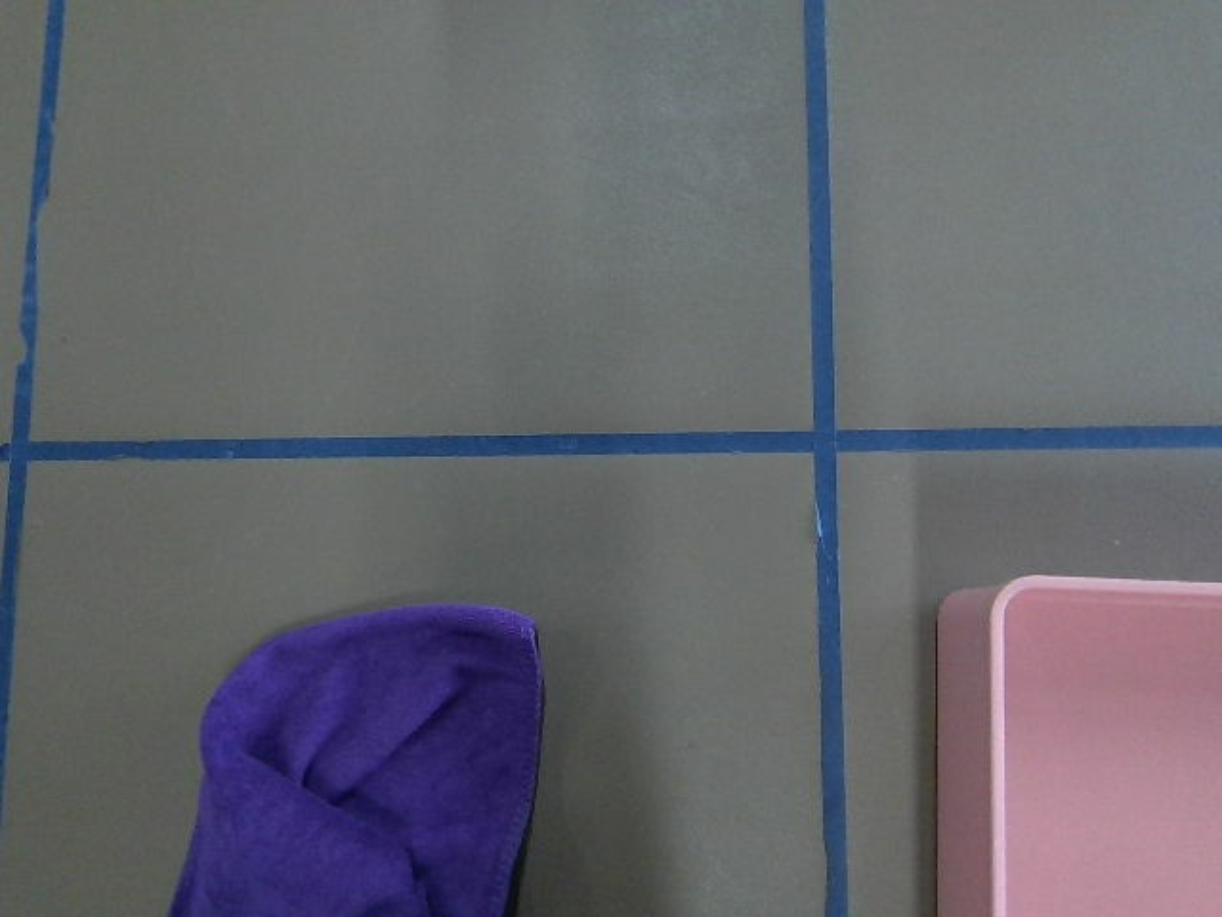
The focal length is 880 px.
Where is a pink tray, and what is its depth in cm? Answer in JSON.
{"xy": [1079, 686], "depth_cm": 39.0}
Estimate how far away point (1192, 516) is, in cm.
39.5
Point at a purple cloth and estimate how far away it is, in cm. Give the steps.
Position in the image: (371, 740)
Edges: (203, 762), (537, 762)
Apparent span = 537 − 203 = 334 px
Real span ≈ 15.0 cm
Distance from the camera = focal length × real span ÷ apparent span = 880 × 15.0 ÷ 334 = 39.5 cm
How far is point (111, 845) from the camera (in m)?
0.427
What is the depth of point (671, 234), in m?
0.430
